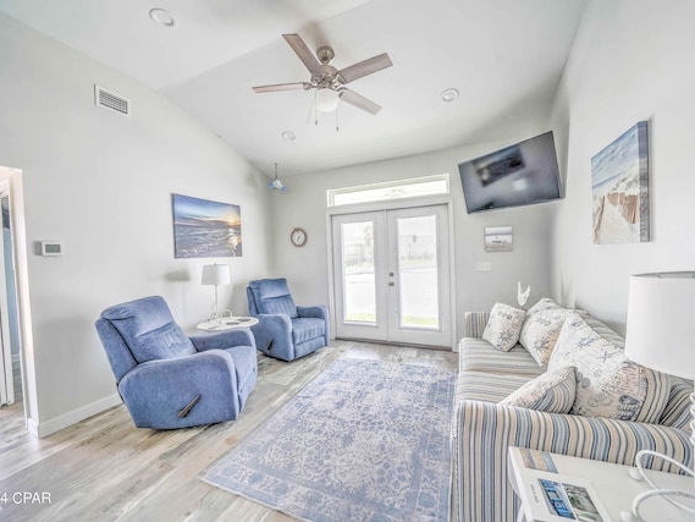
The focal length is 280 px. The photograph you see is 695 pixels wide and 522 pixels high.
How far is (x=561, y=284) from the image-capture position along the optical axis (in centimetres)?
284

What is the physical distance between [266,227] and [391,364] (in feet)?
9.49

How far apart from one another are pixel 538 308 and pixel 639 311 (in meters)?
2.02

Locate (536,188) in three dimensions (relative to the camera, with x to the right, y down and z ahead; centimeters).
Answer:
(186, -70, 270)

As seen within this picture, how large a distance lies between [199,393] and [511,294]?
11.2 ft

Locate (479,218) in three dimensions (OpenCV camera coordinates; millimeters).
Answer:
(1664, -536, 3484)

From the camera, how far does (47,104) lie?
7.45ft

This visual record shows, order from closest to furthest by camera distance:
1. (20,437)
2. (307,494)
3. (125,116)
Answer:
(307,494), (20,437), (125,116)

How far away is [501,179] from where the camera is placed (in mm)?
2970

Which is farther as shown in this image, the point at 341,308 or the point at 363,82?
the point at 341,308

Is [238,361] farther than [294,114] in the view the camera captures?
No

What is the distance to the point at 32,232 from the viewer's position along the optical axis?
219 cm

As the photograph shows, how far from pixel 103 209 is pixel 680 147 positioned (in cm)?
391

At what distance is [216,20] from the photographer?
219 cm

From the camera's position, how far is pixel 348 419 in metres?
2.23

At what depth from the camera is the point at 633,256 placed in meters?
1.53

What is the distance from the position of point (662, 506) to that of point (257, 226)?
4.51 meters

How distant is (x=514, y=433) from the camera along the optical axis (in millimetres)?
1090

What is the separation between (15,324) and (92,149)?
2.29m

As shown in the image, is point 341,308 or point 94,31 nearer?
point 94,31

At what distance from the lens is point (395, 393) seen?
2618 millimetres

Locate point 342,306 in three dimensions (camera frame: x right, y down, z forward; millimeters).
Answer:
(-69, 708, 4386)

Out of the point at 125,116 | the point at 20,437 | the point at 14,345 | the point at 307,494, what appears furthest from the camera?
the point at 14,345
